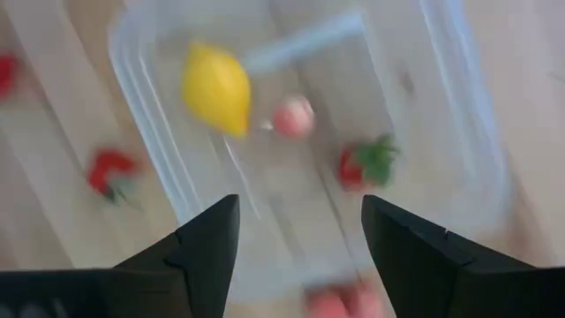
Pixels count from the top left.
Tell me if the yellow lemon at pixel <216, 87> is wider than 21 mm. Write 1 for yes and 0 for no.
1
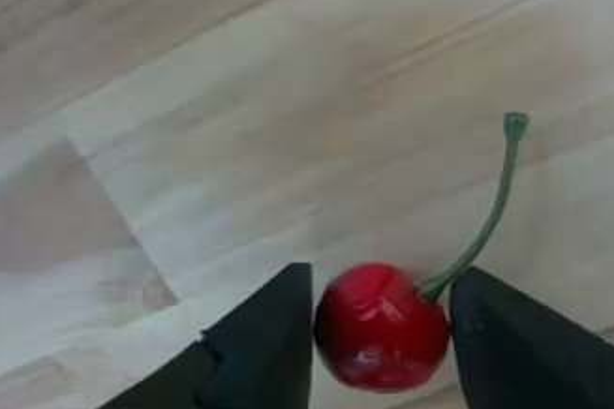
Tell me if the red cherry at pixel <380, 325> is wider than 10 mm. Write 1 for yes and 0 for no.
1
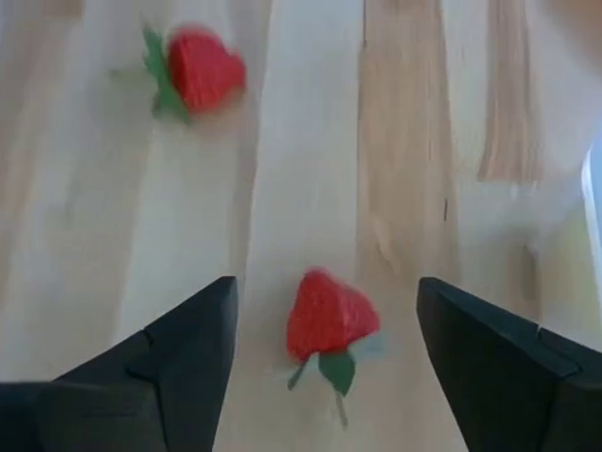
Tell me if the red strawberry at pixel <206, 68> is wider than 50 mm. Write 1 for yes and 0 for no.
0
